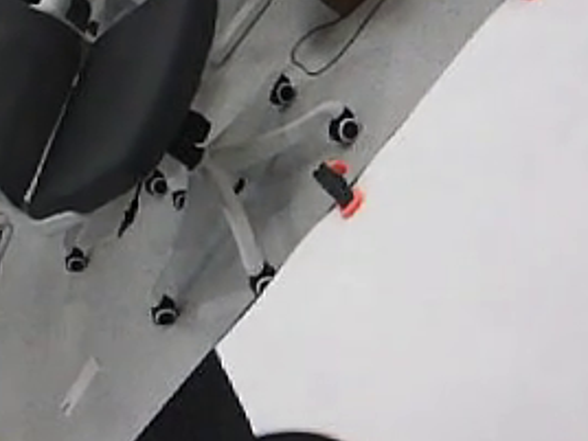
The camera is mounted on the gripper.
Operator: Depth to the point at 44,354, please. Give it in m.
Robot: ~2.972m.
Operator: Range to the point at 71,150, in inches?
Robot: ~91.2in.
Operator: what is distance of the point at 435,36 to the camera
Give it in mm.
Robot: ~2265mm.
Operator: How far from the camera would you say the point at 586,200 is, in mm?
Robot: ~515mm.
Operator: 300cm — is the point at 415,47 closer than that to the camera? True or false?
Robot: True.
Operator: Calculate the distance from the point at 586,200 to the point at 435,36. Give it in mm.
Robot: ~1794mm.
